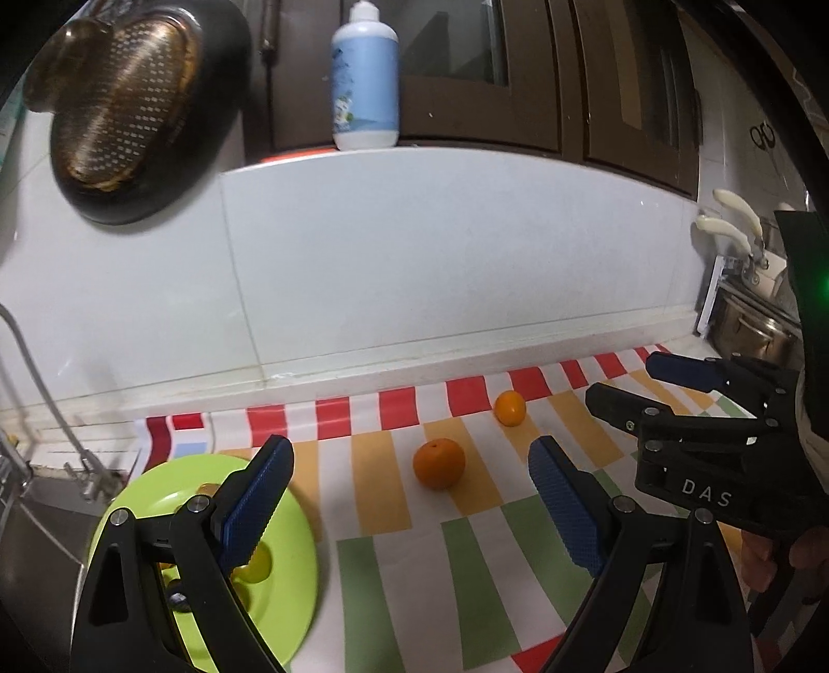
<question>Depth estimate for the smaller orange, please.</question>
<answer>11.3 inches.</answer>
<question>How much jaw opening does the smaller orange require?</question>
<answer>I'd estimate 1.3 inches.</answer>
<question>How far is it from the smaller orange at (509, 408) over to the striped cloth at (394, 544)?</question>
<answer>My estimate is 6.4 inches.</answer>
